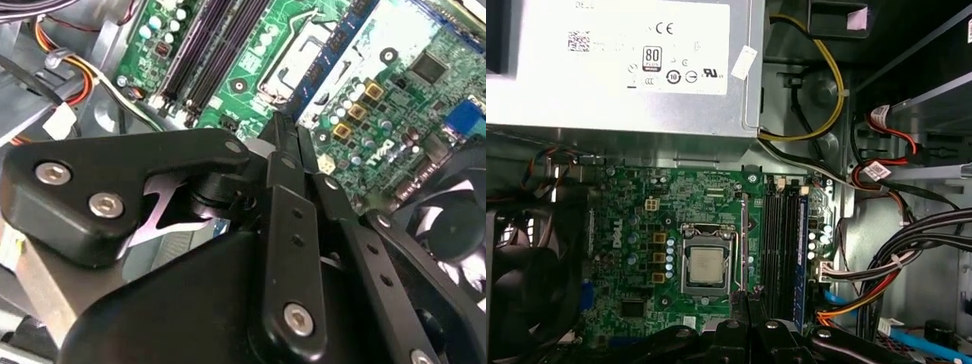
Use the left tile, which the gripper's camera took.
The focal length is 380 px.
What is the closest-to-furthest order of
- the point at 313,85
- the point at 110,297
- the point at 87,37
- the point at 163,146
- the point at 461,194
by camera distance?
the point at 110,297, the point at 163,146, the point at 313,85, the point at 461,194, the point at 87,37

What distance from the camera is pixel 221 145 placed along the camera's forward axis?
115 mm

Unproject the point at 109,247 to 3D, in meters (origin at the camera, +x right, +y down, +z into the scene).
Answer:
(-0.026, 0.012, 0.073)

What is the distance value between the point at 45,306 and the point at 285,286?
0.046 metres

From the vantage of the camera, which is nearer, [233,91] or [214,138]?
[214,138]

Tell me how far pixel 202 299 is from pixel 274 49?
0.712 ft

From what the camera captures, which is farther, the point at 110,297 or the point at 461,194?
the point at 461,194

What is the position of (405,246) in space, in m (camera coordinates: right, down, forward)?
(0.050, 0.020, 0.115)

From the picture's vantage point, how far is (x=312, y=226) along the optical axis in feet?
0.305

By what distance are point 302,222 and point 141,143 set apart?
0.046m

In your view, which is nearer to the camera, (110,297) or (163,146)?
(110,297)

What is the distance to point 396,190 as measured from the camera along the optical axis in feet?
1.011

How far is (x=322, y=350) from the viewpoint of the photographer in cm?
6.3

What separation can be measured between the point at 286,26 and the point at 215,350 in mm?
227

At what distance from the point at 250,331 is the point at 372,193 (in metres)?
0.267

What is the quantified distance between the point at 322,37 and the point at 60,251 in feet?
0.716

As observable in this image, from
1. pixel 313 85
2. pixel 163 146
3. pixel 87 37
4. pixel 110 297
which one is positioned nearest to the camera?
pixel 110 297

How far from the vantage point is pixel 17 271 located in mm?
80

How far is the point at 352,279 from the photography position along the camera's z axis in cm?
8.9

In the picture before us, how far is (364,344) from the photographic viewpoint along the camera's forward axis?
0.076 m

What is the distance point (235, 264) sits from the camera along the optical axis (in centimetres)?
8.1

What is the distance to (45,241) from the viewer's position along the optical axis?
7.4 cm

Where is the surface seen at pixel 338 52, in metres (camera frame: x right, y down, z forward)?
(0.045, -0.061, 0.172)
